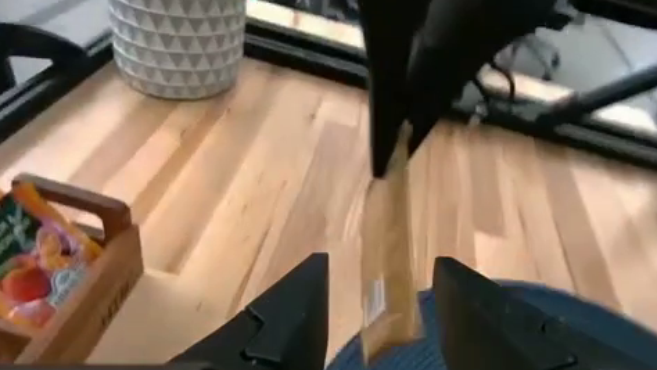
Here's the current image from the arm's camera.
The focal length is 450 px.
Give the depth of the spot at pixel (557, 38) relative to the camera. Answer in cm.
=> The camera is 334.4 cm from the spot at pixel (557, 38).
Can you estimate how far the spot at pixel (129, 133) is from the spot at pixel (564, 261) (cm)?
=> roughly 41.6 cm
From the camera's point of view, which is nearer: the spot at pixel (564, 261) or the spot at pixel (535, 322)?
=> It's the spot at pixel (535, 322).
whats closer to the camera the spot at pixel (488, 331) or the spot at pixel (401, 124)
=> The spot at pixel (488, 331), by the look of it.
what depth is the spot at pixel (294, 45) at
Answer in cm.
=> About 58.9 cm.
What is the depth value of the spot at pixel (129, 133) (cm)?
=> 41.9 cm.
